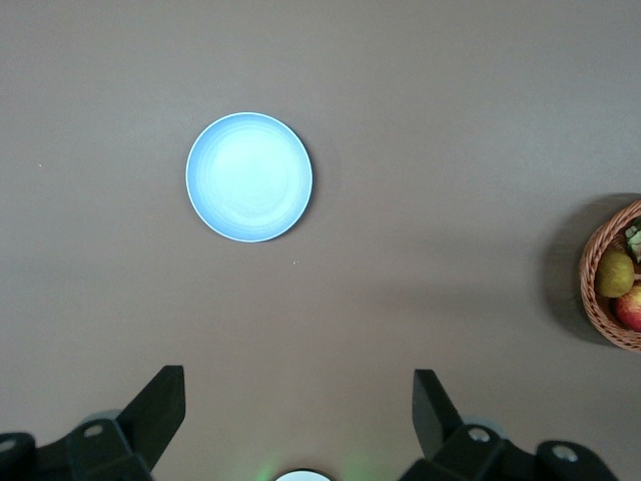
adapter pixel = adapter not found
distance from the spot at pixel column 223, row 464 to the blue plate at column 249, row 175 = 20.7 in
